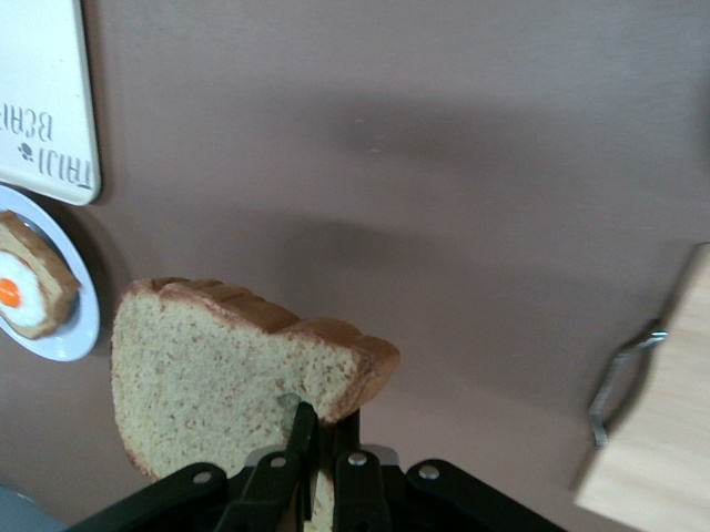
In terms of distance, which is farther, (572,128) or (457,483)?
(572,128)

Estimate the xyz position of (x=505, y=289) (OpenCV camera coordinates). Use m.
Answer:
(0.113, 0.017, 0.327)

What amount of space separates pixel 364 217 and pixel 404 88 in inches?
3.98

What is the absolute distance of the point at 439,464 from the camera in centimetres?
11.0

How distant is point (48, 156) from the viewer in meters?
0.444

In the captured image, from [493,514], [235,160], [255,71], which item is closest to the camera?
[493,514]

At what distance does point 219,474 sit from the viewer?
110 mm

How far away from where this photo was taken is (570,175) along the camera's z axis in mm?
283

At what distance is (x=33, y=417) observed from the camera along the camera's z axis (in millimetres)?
668

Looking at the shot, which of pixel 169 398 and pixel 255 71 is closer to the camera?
pixel 169 398

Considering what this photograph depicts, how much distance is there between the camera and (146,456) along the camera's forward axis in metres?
0.198

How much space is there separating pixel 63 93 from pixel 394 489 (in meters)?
0.470

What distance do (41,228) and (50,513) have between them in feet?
2.071

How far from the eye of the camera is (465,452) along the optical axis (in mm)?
393

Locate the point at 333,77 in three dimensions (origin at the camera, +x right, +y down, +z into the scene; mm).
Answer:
(-18, -140, 314)

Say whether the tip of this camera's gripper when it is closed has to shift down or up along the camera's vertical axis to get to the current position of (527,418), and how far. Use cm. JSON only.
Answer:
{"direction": "down", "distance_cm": 6.7}

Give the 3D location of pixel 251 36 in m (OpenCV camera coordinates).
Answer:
(-0.081, -0.177, 0.325)

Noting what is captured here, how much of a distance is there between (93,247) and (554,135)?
0.470 m

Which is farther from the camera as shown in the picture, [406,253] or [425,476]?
[406,253]

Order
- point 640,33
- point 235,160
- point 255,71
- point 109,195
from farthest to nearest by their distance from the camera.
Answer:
point 109,195, point 235,160, point 255,71, point 640,33

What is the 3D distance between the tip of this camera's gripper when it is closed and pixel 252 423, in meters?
0.030

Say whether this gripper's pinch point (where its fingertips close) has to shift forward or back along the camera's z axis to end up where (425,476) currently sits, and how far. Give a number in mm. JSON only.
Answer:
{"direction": "back", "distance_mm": 56}

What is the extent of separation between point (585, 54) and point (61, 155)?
0.476 meters

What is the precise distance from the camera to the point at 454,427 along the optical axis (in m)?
0.387

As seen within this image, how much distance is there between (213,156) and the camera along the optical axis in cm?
37.5

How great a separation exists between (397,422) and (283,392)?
0.915 ft

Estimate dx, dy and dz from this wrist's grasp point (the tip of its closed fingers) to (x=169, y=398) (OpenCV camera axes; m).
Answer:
(-0.072, -0.002, 0.024)
